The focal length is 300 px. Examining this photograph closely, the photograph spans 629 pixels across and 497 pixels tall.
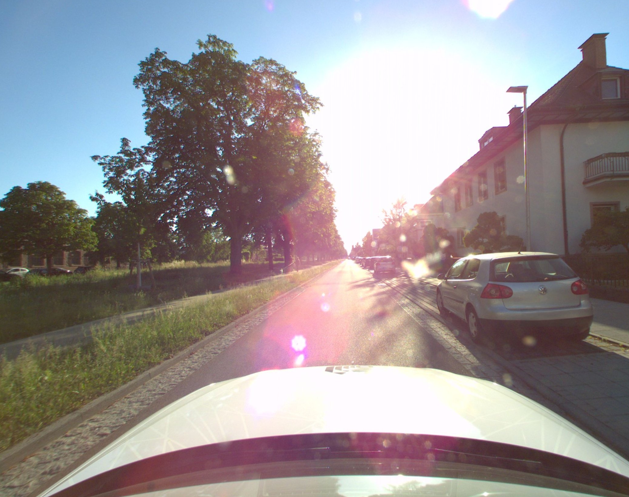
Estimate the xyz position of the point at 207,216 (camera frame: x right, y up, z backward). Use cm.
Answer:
(-812, 240, -2409)

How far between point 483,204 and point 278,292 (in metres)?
15.9

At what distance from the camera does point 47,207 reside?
33.4 m

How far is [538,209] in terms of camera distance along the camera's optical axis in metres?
13.7

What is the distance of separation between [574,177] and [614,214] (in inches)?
115

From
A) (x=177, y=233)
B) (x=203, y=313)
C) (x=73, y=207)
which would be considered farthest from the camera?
(x=73, y=207)

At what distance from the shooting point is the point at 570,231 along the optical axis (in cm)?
1300

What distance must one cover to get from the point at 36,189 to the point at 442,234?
42964 millimetres

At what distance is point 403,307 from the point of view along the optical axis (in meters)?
8.34

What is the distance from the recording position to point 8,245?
35.4 m

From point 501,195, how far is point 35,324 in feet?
68.4

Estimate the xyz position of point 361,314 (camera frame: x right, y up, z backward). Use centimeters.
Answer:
(124, -168, -750)

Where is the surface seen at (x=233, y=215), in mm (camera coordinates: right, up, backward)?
(-5909, 2372, -22950)

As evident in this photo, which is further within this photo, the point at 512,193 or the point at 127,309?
the point at 512,193

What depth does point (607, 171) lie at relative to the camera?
1284 centimetres

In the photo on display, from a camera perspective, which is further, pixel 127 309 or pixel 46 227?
pixel 46 227

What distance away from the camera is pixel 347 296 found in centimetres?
1091

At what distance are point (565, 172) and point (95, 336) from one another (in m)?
18.3

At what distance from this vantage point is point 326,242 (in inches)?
2678

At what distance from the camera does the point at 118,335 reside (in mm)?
5109

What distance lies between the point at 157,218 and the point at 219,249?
186ft

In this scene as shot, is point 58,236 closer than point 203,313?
No

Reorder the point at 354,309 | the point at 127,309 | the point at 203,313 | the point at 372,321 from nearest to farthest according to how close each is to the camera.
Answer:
the point at 372,321, the point at 203,313, the point at 354,309, the point at 127,309
